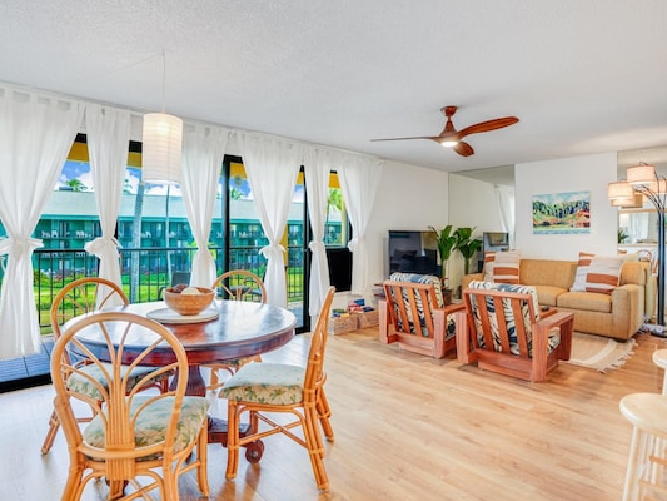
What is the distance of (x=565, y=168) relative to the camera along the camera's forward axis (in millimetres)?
5794

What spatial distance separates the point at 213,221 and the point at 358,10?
116 inches

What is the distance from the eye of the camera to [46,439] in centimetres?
218

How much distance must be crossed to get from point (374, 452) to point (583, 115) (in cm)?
357

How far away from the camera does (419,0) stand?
6.39 feet

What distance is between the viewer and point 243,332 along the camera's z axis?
72.8 inches

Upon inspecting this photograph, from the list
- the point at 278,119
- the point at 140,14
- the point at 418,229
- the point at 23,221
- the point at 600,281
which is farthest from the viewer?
the point at 418,229

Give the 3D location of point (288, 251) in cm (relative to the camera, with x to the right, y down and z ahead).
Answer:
(-59, 1, 521)

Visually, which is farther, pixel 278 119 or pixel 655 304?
pixel 655 304

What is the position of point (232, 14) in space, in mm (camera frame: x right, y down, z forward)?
(-527, -1223, 2055)

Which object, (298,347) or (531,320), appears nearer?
(531,320)

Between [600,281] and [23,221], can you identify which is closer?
[23,221]

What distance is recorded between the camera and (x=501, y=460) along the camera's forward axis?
84.8 inches

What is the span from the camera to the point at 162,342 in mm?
1597

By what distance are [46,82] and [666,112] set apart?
522 cm

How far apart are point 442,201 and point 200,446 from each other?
6.03 metres

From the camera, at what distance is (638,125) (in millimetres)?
4119

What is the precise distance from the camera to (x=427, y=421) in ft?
8.50

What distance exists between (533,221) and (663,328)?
6.93 feet

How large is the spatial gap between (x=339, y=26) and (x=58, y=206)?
3.12 metres

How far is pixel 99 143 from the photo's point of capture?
3.31m

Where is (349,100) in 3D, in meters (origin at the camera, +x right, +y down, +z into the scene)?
(0.14, -1.27, 3.38)

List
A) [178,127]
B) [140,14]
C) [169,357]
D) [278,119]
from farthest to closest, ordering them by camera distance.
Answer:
1. [278,119]
2. [178,127]
3. [140,14]
4. [169,357]
